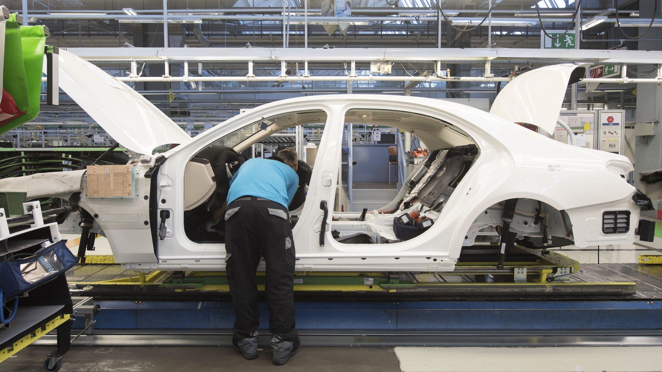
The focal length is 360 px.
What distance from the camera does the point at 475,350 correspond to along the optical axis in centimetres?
265

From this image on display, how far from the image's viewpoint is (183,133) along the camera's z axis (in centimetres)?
327

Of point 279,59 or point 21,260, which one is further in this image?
point 279,59

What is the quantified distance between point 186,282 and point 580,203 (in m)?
3.00

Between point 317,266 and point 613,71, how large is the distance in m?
6.73

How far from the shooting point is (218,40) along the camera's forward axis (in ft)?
37.8

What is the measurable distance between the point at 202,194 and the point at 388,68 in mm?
3103

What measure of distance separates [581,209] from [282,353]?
7.61ft

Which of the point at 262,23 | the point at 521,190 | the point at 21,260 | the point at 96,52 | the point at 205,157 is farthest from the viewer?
the point at 262,23

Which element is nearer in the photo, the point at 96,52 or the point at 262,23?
the point at 96,52

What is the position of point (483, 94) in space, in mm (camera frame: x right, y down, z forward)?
(7089, -4253, 16875)

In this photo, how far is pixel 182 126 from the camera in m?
12.2

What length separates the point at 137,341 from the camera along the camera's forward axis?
2.72 metres

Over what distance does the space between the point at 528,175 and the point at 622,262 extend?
2984mm

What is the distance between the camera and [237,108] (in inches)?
506

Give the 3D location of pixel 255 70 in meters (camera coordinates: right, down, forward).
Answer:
(-2.82, -4.33, 13.66)

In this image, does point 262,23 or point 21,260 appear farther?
point 262,23

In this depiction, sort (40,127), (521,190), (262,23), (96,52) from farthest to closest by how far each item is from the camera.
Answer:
(40,127), (262,23), (96,52), (521,190)

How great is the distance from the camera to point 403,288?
9.16 feet

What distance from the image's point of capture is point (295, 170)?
3.09m

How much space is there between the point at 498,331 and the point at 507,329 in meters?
0.09

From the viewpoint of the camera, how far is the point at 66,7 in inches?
340

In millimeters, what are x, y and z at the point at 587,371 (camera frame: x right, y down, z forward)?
(1687, 1221, 2391)
